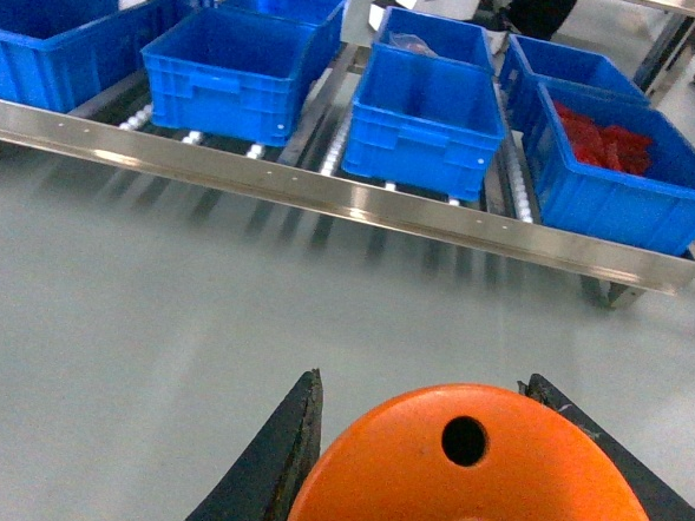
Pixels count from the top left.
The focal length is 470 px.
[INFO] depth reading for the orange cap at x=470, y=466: 6 cm
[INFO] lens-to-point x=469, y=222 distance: 104 cm
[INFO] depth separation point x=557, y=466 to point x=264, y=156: 107 cm
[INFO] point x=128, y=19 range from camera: 120 cm
